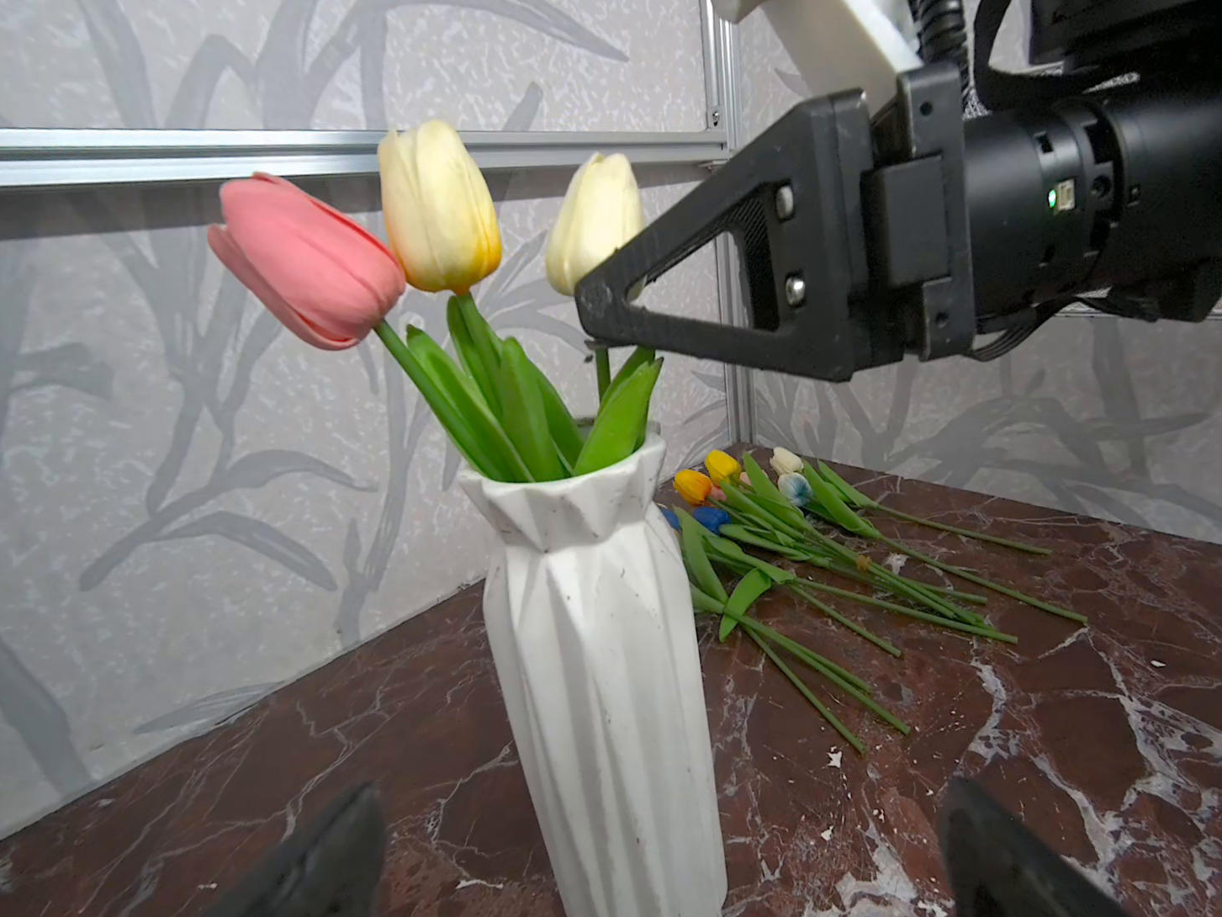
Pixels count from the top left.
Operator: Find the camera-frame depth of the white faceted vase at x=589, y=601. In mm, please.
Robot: 186
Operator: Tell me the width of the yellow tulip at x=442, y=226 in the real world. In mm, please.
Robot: 31
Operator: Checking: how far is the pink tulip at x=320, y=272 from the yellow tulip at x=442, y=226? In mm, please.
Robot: 35
